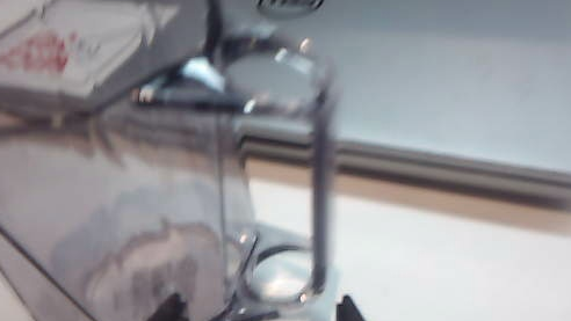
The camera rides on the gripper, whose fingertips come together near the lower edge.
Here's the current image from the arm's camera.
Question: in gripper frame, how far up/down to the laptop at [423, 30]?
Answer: 2.6 cm down

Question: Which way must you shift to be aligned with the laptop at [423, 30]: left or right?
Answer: right

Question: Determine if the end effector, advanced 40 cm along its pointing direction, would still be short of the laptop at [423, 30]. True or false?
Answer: false

